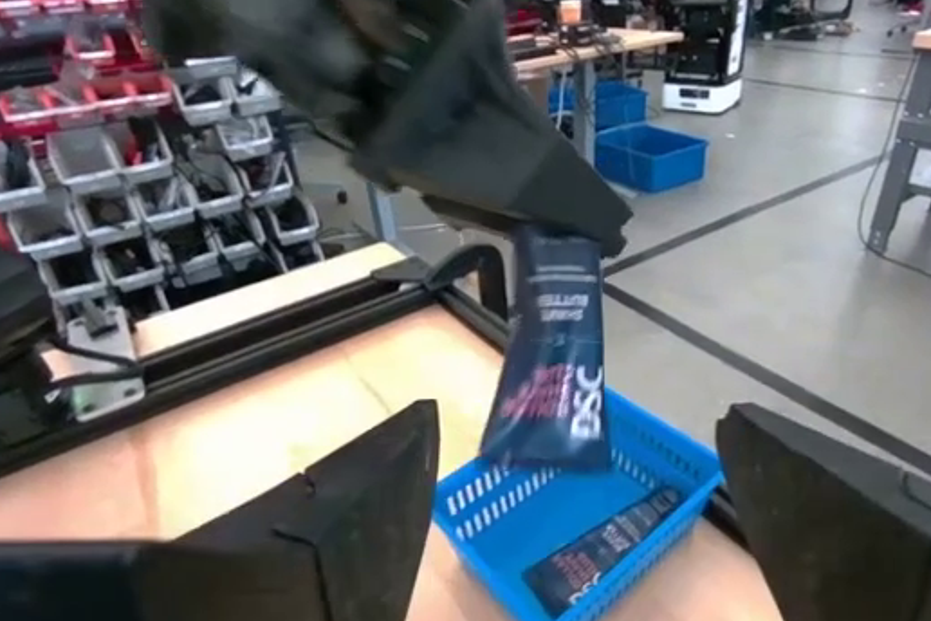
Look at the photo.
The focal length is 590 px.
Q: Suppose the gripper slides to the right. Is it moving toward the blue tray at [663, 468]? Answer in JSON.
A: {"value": true}
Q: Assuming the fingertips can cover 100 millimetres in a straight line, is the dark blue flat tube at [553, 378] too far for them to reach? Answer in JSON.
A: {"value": false}
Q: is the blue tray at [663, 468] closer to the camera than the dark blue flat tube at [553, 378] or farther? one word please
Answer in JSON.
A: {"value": "farther"}
